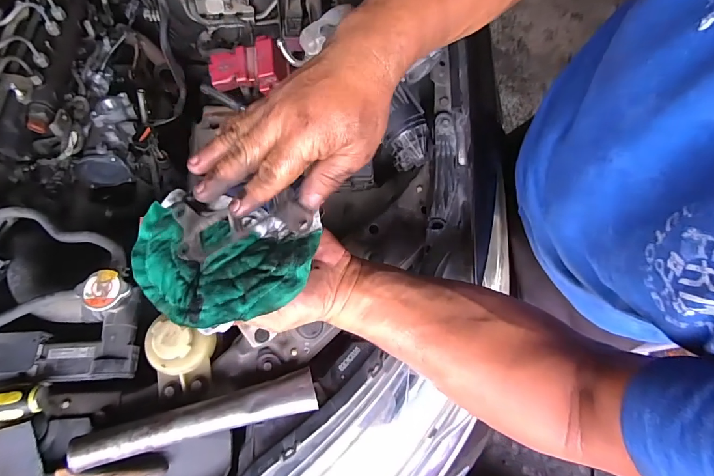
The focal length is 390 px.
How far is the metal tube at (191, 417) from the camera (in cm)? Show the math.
Endpoints: (65, 456), (316, 389)
True span: about 26.9 cm
Span in the image = sqrt((316 - 65)^2 + (456 - 389)^2) = 260 px
Depth = focal length * true span / span in the image = 390 * 26.9 / 260 = 40.4 cm
